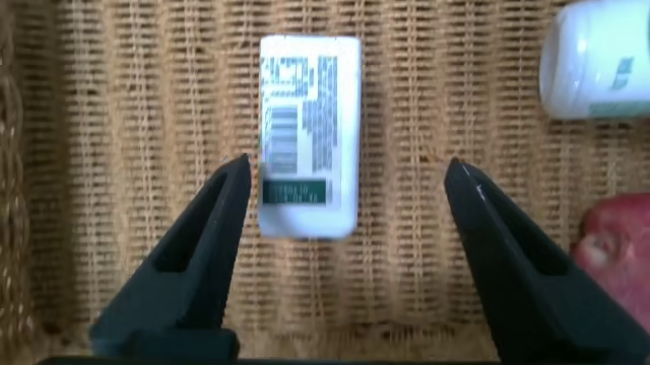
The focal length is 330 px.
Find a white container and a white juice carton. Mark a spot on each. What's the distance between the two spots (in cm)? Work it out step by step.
White container: at (599, 56), depth ≈ 13.1 cm
White juice carton: at (309, 132), depth ≈ 13.2 cm
Offset across the image ≈ 12.1 cm
Depth offset = 13.2 - 13.1 = 0.1 cm
Distance = sqrt(offset across the image^2 + depth offset^2) = sqrt(12.1^2 + 0.1^2) = 12.1 cm
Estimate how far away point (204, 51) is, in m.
0.173
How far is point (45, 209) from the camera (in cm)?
17.3
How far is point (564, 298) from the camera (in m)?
0.072
